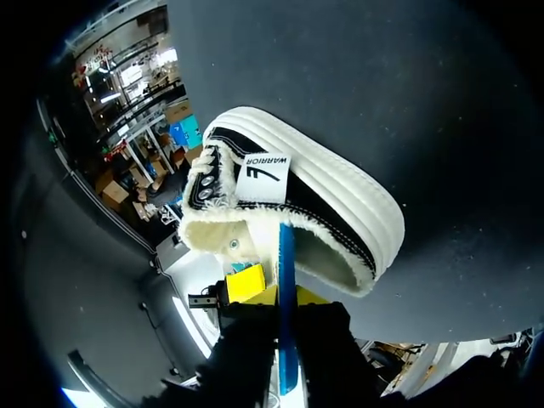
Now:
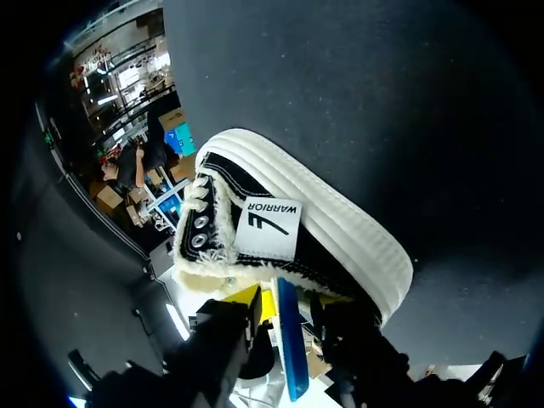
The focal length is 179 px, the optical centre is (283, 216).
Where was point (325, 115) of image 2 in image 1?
[309, 83]
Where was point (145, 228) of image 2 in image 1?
[152, 222]
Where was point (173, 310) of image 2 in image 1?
[179, 302]
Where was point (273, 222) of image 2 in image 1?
[266, 171]
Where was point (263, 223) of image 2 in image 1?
[258, 173]
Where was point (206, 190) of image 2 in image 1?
[213, 157]
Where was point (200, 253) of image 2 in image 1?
[205, 202]
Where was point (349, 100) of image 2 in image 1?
[326, 69]
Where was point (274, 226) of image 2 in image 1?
[267, 175]
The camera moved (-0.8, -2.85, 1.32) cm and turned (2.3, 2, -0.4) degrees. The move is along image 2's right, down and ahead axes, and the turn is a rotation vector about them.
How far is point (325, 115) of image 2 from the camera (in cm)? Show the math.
Match in image 1: (309, 83)
Lens distortion: too large to triangulate
Estimated depth ≈ 8.3 cm
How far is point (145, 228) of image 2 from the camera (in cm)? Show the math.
Match in image 1: (152, 222)
Lens distortion: too large to triangulate
Estimated depth ≈ 280.3 cm
